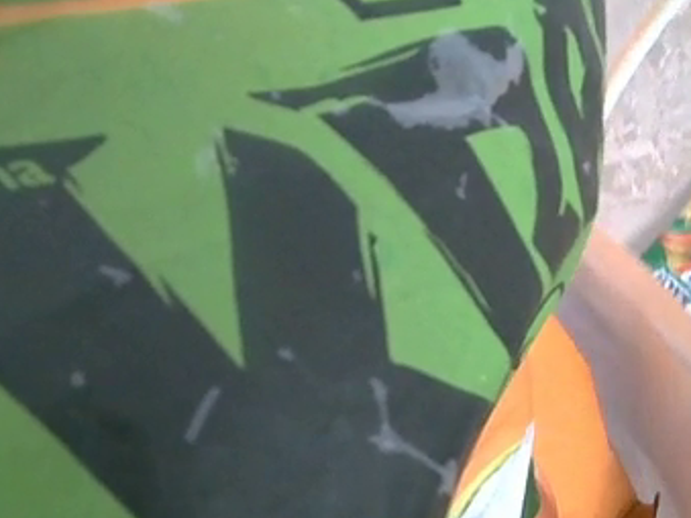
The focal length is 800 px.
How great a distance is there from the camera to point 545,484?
0.130 m

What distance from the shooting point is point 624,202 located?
0.480m

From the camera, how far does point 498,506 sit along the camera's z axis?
11.3 cm

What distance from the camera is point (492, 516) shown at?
0.113 metres
